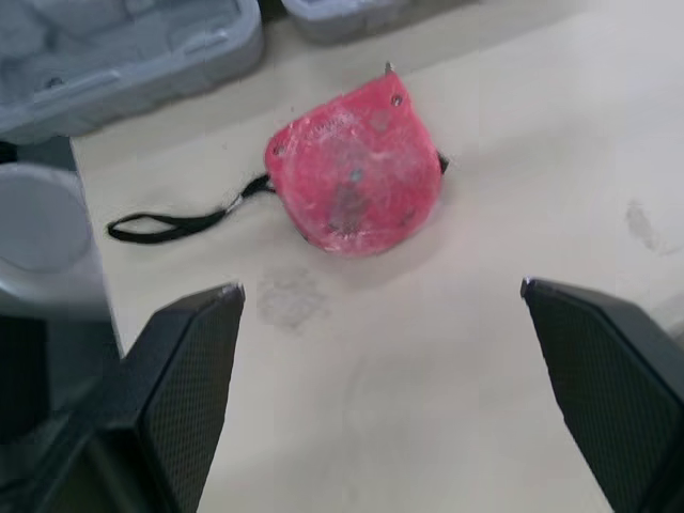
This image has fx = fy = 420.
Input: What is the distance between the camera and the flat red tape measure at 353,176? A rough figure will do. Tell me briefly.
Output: Along the camera's viewing axis, the flat red tape measure at 353,176 is 0.15 meters out.
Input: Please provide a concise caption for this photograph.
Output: Worn reddish-pink object with strap on a pale surface
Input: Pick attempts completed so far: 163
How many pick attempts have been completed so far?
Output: A total of 163 pick attempts have been completed so far.
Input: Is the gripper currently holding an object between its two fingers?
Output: No, there is nothing held between the gripper's fingers.
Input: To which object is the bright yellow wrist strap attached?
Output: The strap is black, on the reddish-pink object.
